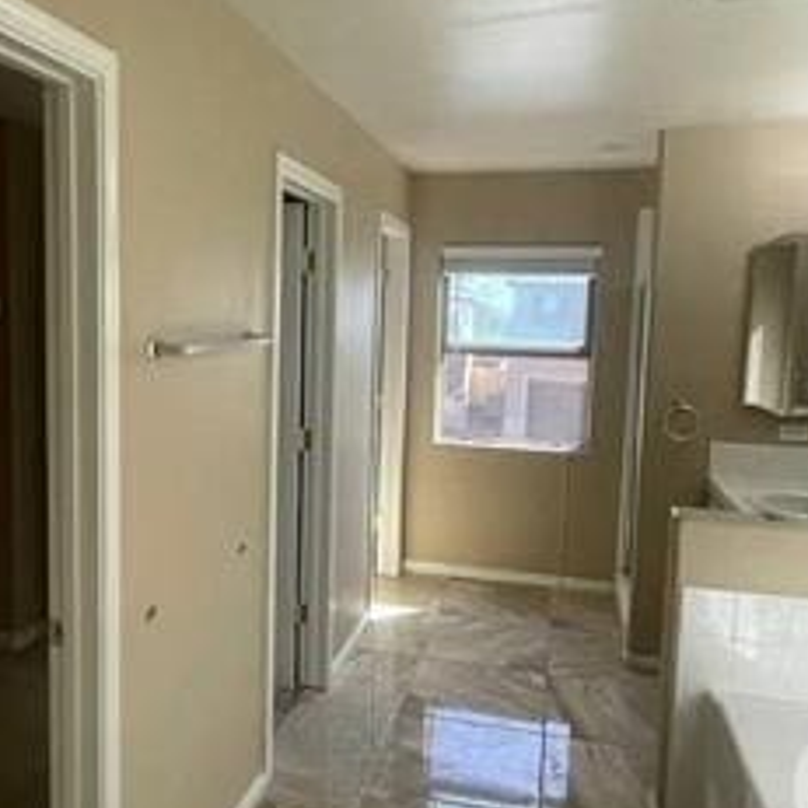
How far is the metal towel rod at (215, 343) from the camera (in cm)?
218.8
